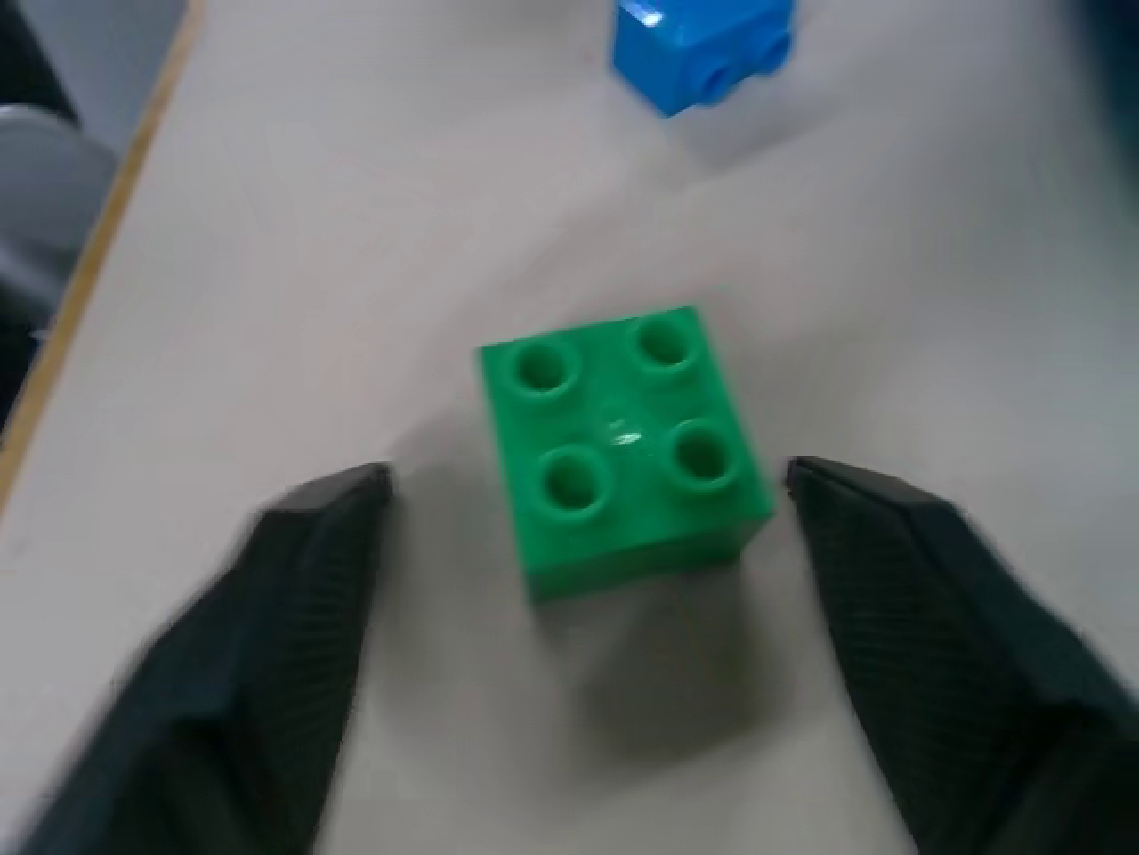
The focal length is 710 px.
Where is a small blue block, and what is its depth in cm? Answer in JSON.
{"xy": [682, 52], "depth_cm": 13.1}
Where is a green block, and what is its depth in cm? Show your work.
Position in the image: (634, 480)
Edge pixels: (604, 323), (656, 572)
Apparent size = sqrt((656 - 604)**2 + (572 - 323)**2) = 254 px
True size ~ 3.5 cm
Distance from the camera = focal length * true size / apparent size = 710 * 3.5 / 254 = 9.8 cm
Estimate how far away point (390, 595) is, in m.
0.103
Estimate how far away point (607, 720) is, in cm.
9.7
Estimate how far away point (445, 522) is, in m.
0.107
